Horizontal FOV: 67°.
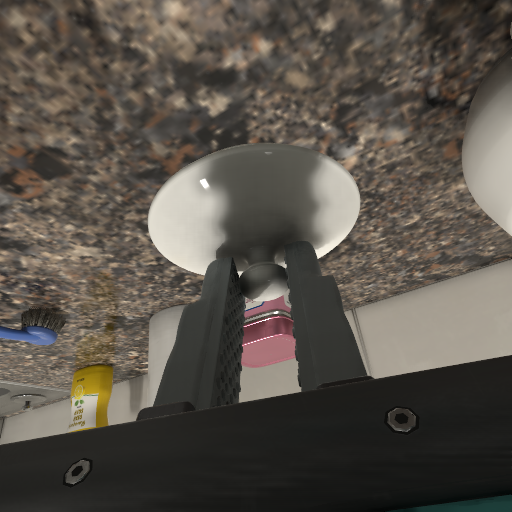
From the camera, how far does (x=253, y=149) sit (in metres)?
0.123

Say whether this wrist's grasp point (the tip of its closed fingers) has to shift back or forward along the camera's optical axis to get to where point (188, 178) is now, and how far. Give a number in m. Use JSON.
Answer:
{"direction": "back", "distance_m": 0.024}

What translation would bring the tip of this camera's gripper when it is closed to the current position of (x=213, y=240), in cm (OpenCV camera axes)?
(-1.9, -1.2, -0.8)

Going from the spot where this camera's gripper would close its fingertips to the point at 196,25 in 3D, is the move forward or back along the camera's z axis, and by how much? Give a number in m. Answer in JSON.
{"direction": "forward", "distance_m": 0.064}

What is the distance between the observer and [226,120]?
0.273 meters

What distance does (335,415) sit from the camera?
0.192 ft

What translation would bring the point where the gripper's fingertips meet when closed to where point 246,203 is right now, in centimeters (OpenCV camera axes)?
(-0.6, -2.4, -2.0)

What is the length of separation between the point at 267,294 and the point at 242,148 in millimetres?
54

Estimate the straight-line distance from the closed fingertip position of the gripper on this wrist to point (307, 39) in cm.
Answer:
15.8

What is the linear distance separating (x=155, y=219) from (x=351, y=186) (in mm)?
74

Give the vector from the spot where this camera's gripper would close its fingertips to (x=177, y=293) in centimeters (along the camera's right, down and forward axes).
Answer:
(-10.3, 4.1, 34.0)

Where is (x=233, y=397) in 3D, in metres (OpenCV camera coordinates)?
(-0.006, 0.037, 0.102)

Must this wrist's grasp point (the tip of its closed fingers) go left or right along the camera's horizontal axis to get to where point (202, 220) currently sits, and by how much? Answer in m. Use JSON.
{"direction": "left", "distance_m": 0.022}

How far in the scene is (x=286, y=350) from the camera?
365 mm

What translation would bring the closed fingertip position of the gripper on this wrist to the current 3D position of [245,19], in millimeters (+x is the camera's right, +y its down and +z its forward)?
(-9, -138, 64)

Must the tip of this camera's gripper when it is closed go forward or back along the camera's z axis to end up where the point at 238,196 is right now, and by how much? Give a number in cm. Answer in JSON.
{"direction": "back", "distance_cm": 2.2}

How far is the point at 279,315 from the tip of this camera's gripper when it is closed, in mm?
187

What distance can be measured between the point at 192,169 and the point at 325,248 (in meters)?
0.071

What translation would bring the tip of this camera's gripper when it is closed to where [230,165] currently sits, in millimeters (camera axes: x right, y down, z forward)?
(-11, -35, -28)

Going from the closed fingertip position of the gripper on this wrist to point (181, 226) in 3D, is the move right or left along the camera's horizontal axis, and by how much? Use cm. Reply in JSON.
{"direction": "left", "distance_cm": 3.1}
